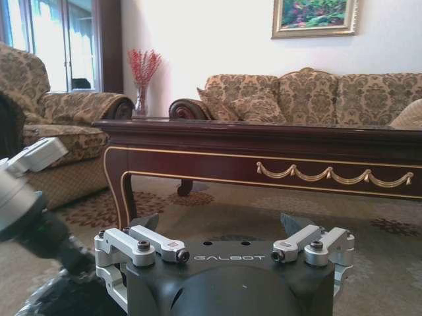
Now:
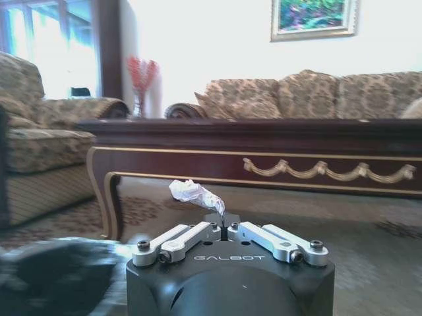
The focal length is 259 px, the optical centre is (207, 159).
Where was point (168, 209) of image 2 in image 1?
[174, 204]
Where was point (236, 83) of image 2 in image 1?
[237, 79]
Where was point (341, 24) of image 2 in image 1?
[342, 23]
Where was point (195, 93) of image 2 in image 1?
[197, 89]
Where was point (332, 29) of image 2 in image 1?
[333, 28]
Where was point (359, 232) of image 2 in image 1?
[356, 229]
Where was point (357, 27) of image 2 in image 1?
[357, 26]
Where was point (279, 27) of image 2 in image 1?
[281, 24]
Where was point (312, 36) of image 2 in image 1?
[313, 34]
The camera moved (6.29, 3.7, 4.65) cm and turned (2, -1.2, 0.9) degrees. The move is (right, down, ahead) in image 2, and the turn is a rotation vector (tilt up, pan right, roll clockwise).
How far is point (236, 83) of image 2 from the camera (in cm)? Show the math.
In image 1: (237, 79)
Lens distortion: small
Without the rotation = (237, 79) rotated by (-2, 1.2, -0.9) degrees = (241, 88)
Disparity in x = 241 - 236 = 5 px, too small to triangulate
Estimated depth ~ 255.7 cm
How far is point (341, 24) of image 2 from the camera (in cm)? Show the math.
In image 1: (342, 23)
Lens distortion: small
Without the rotation = (342, 23) rotated by (-2, 1.2, -0.9) degrees = (344, 31)
Disparity in y = 31 - 24 = 7 px, too small to triangulate
Estimated depth ~ 247.5 cm
